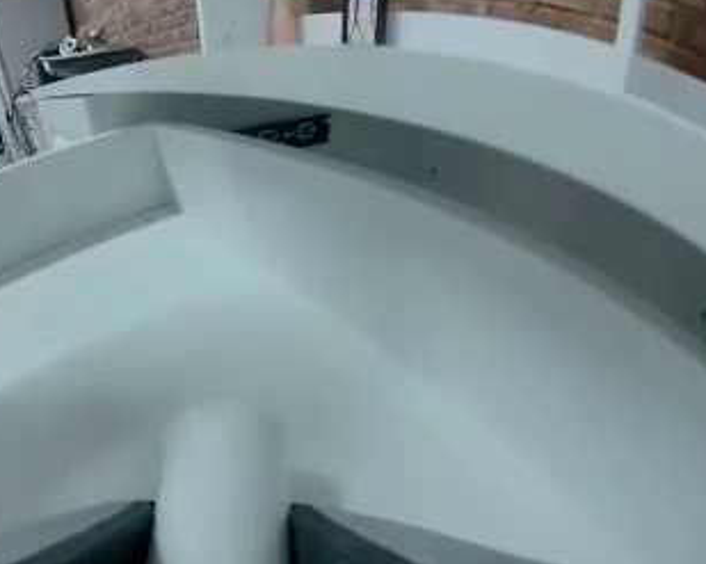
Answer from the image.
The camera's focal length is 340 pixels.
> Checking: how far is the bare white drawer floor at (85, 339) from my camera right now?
Looks like 14.3 centimeters.
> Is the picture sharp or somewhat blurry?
Somewhat blurry
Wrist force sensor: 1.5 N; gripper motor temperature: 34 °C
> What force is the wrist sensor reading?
1.5 N
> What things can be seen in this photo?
An open drawer, a pale rounded object between two gripper fingers, a brick wall, and some cables and clutter in the background.
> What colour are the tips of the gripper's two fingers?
Black
